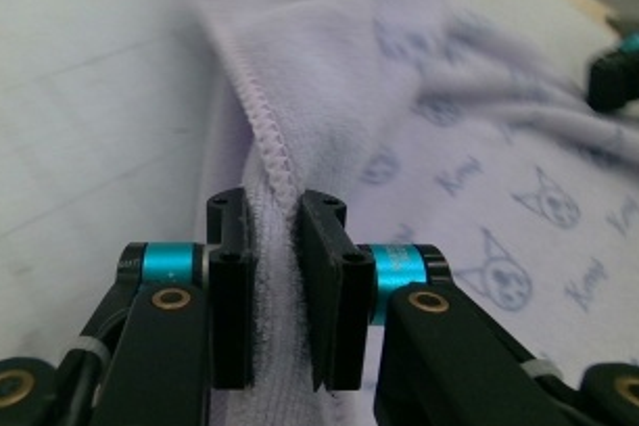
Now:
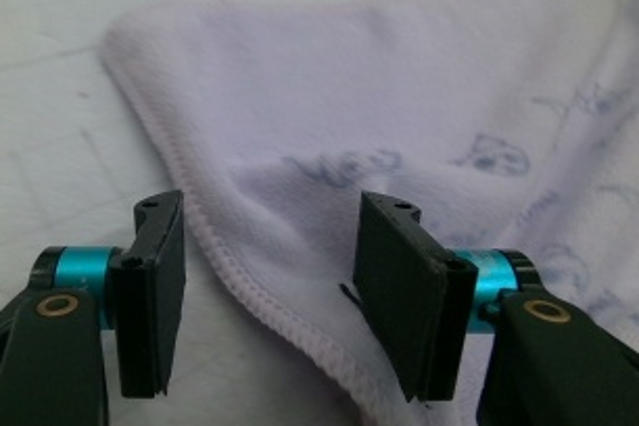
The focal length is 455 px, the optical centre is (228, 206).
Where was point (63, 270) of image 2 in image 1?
on the gripper
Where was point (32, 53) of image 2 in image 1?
out of view
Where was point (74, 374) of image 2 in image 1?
on the gripper
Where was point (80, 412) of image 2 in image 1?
on the gripper
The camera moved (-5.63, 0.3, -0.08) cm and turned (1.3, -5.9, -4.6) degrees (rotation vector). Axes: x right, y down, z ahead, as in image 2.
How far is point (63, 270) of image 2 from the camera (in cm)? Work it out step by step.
Match in image 1: it moves with the camera, so can't triangulate
Estimated depth ≈ 7.7 cm
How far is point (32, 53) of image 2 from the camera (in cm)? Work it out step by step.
Match in image 1: out of view, so can't triangulate
Estimated depth ≈ 14.2 cm
